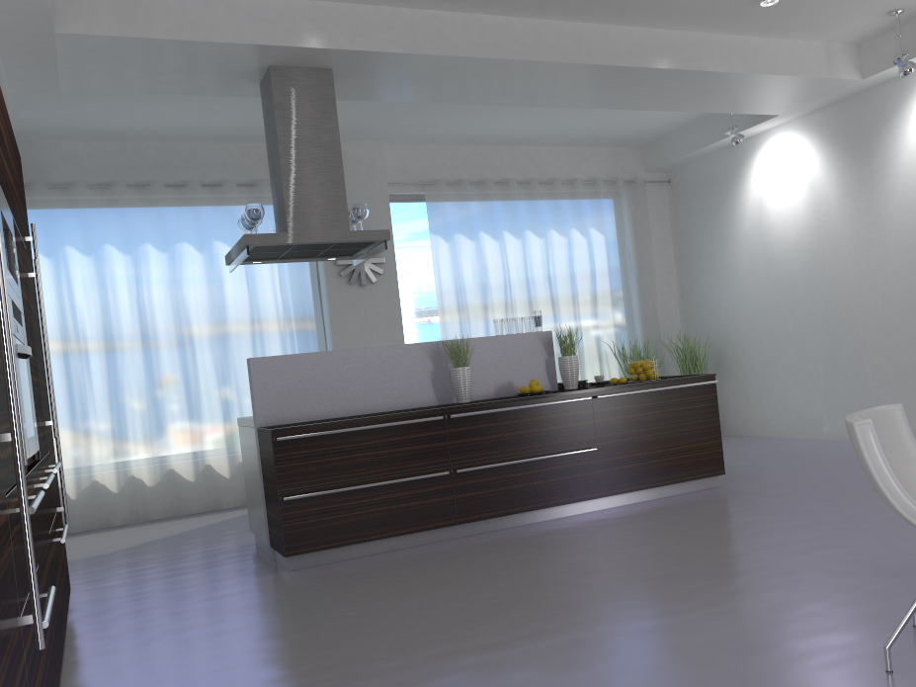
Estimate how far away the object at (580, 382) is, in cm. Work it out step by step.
Edges: (558, 385), (589, 383)
Actual size ≈ 24.2 cm
Size in the image = sqrt((589 - 558)^2 + (385 - 383)^2) = 31 px
Focal length ≈ 880 px
Distance from the camera = focal length * actual size / size in the image = 880 * 24.2 / 31 = 687.0 cm
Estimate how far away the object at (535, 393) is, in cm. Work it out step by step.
Edges: (518, 392), (553, 392)
Actual size ≈ 24.1 cm
Size in the image = 553 - 518 = 35 px
Distance from the camera = focal length * actual size / size in the image = 880 * 24.1 / 35 = 605.9 cm
